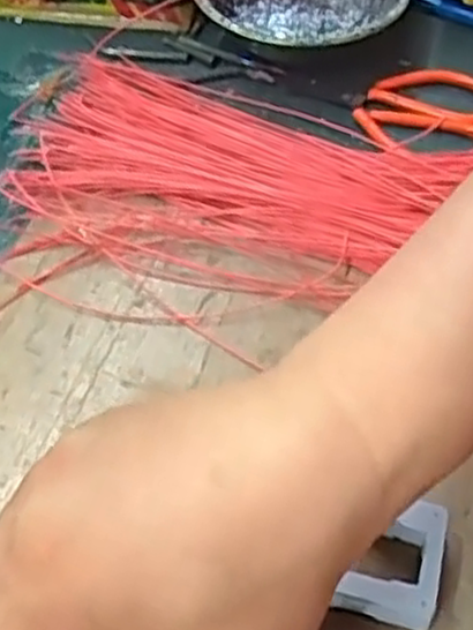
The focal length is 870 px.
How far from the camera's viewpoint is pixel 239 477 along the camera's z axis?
0.22 meters

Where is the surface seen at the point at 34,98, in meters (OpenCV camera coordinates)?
(-0.114, -0.122, 0.486)

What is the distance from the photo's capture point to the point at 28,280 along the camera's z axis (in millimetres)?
404

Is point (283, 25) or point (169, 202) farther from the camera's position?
point (283, 25)

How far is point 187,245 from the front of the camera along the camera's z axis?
16.37 inches

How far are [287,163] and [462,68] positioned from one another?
136mm

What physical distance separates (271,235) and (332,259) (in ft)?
0.11

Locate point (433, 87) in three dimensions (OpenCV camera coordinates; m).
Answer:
(0.115, -0.132, 0.487)

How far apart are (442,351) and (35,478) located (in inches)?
4.42

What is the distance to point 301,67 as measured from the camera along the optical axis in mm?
493

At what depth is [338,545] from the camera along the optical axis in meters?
0.22

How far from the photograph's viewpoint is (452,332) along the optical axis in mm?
235

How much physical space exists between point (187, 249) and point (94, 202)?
0.175 ft

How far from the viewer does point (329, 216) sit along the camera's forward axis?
0.42m

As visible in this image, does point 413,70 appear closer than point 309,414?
No

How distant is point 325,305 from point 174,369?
7.5 cm

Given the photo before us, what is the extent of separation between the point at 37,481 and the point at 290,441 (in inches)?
2.60

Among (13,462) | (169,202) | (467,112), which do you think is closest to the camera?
(13,462)

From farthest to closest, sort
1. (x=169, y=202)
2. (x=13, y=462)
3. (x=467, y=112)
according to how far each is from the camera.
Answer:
(x=467, y=112), (x=169, y=202), (x=13, y=462)

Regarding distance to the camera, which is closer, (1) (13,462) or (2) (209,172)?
(1) (13,462)

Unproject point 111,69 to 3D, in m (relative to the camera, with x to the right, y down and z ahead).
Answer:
(-0.073, -0.142, 0.493)

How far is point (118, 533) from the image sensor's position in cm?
21.5

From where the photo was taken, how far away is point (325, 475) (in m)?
0.23
